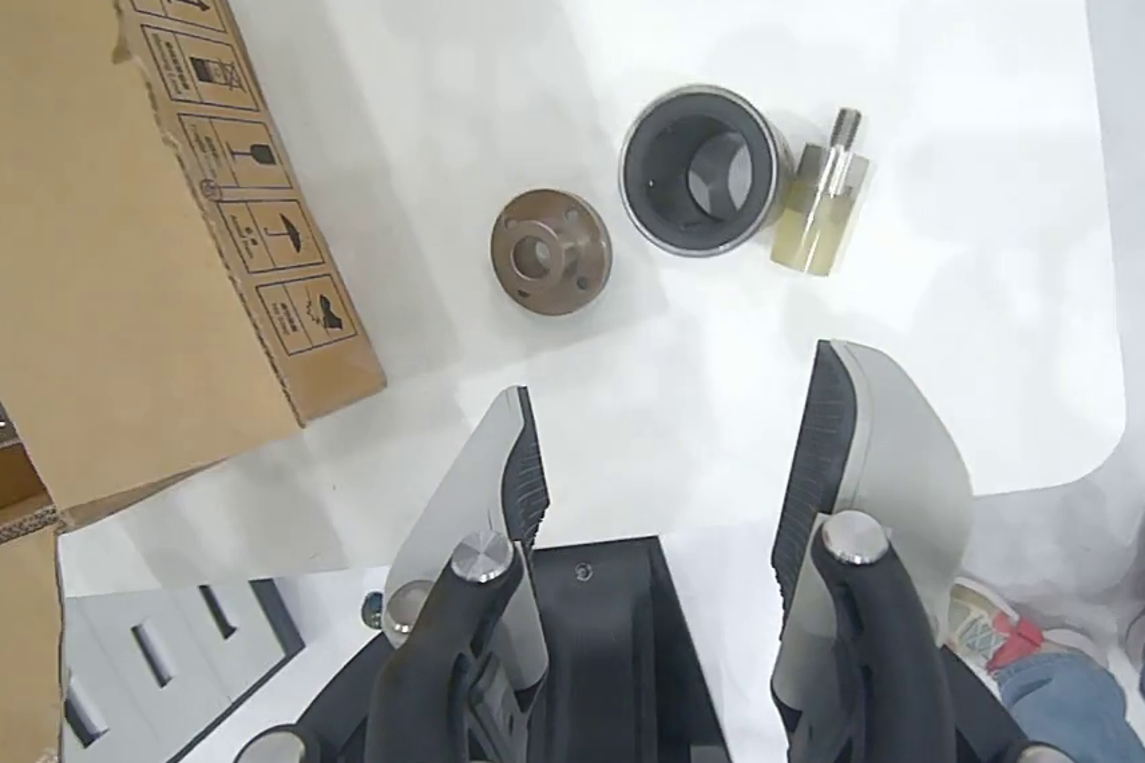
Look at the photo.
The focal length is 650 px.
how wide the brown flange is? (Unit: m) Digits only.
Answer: 0.055
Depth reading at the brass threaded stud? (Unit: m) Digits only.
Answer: 0.248
